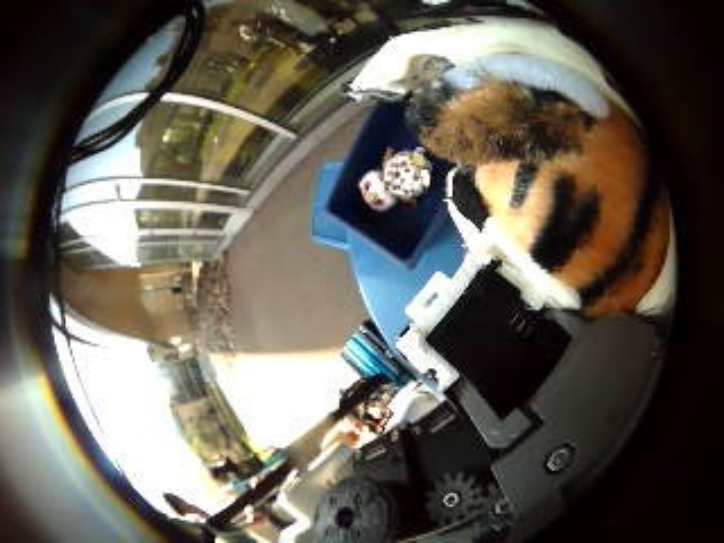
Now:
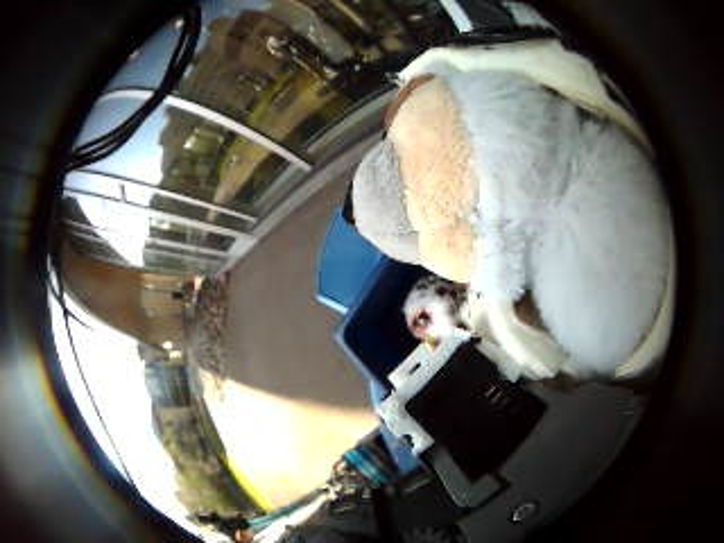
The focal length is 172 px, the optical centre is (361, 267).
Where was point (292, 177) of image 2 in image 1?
[279, 147]
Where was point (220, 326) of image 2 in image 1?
[225, 305]
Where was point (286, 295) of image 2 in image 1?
[285, 256]
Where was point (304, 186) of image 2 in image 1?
[291, 154]
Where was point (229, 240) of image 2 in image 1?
[224, 218]
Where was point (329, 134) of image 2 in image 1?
[310, 104]
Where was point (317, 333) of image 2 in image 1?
[317, 284]
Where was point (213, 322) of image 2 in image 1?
[218, 303]
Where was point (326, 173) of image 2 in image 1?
[312, 138]
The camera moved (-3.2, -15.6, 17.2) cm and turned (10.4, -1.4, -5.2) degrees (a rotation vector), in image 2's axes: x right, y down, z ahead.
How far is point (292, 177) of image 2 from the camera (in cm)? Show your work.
Same point in image 1: (279, 147)
Lens distortion: too large to triangulate
Depth by eye: about 156.4 cm
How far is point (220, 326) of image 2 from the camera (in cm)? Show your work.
Same point in image 1: (225, 305)
Lens distortion: too large to triangulate
Depth by eye: about 321.0 cm
